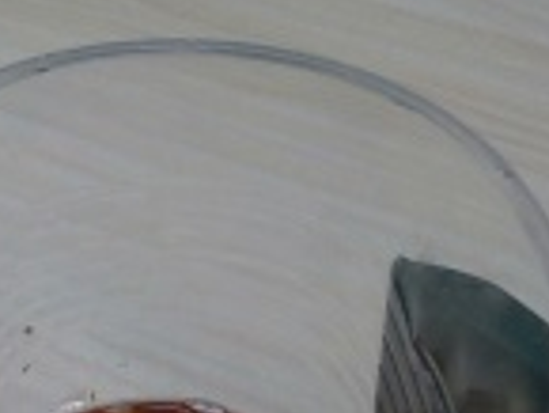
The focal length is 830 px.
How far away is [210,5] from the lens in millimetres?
288

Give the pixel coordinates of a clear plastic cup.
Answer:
(210, 380)

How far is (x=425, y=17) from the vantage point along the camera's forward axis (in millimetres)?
301

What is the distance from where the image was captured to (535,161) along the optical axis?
0.252 meters

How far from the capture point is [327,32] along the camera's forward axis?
28.5 cm

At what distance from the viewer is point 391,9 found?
11.85 inches
